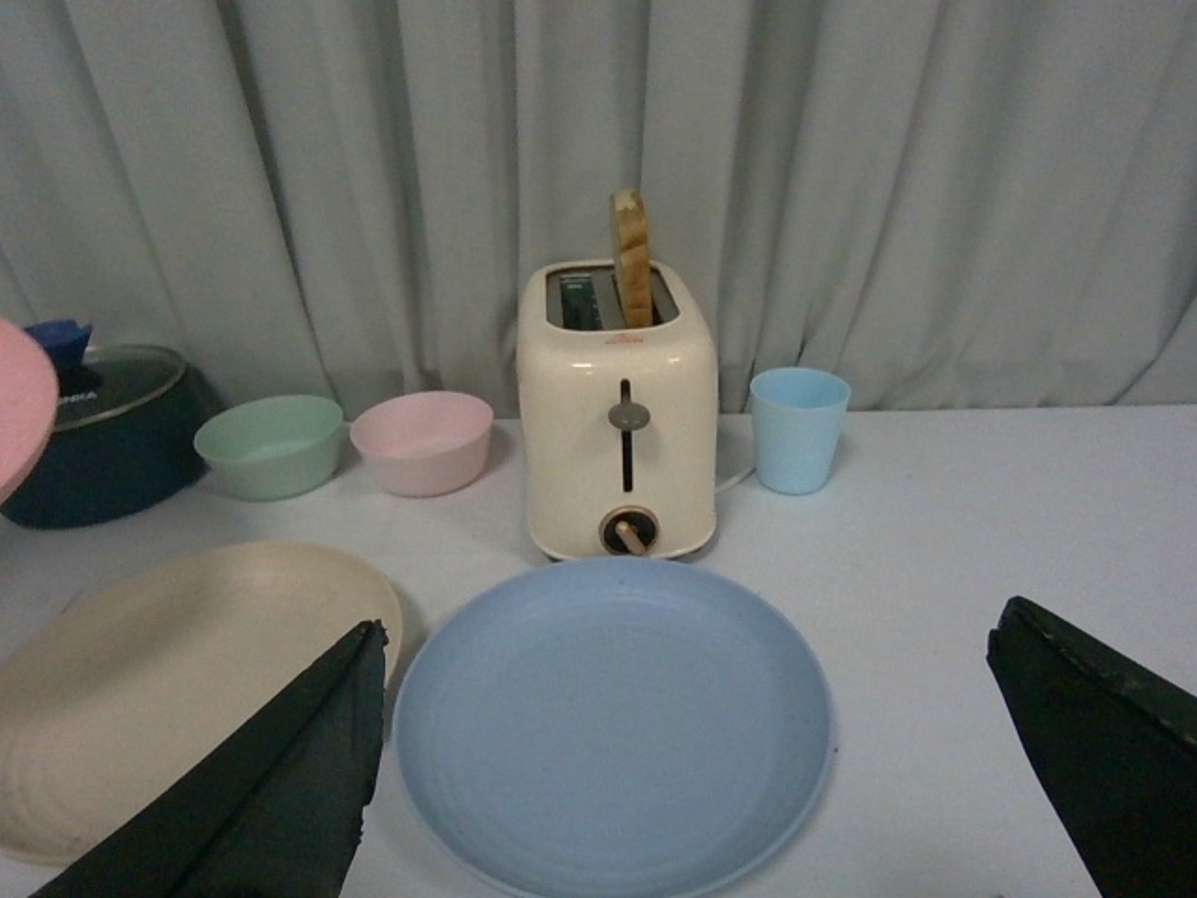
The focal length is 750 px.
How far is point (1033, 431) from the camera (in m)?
0.67
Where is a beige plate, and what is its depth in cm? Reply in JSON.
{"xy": [143, 678], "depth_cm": 43.6}
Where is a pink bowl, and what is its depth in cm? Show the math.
Location: (434, 429)
Edge pixels: (354, 444), (489, 444)
Apparent size = 489 − 354 = 135 px
Real size ≈ 11.0 cm
Distance = focal length × real size / apparent size = 750 × 11.0 / 135 = 61.1 cm
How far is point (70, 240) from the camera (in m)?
0.61
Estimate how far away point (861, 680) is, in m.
0.43
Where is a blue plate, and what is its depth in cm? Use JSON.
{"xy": [612, 724], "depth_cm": 39.9}
